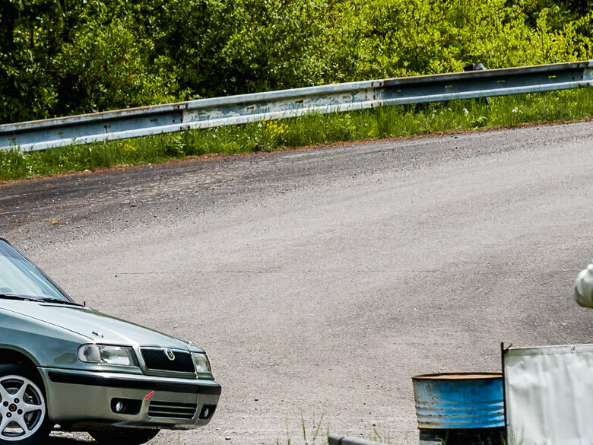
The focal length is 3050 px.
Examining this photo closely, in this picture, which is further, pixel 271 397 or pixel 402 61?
pixel 402 61

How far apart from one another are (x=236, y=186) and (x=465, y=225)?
21.6 ft

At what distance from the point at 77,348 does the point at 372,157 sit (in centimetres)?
2439

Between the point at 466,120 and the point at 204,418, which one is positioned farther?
the point at 466,120

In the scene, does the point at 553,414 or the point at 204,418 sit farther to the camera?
the point at 204,418

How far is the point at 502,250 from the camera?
3388 centimetres

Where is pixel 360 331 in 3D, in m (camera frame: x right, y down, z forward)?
(0.61, 1.03, 28.85)

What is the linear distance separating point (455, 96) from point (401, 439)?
3237 cm

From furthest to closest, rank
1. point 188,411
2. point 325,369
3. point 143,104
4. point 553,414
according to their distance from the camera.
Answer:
point 143,104, point 325,369, point 188,411, point 553,414

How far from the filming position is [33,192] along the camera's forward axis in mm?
43037

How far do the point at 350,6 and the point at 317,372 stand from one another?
40317mm

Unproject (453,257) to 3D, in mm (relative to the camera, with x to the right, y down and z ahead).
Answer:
(1732, 387, 33706)

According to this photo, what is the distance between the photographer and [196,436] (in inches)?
921

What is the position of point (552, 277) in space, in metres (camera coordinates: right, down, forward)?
(2.63, 0.56, 31.44)

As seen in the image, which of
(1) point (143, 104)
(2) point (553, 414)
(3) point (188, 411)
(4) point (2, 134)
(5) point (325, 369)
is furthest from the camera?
(1) point (143, 104)

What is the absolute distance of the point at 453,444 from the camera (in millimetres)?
14448

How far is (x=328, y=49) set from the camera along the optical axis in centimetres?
6125

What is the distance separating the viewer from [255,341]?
94.2ft

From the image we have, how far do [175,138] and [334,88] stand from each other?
398cm

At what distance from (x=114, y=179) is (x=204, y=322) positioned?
1473 centimetres

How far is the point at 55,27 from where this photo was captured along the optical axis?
62813 mm

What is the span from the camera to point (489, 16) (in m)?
72.2

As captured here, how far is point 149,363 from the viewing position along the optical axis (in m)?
21.9
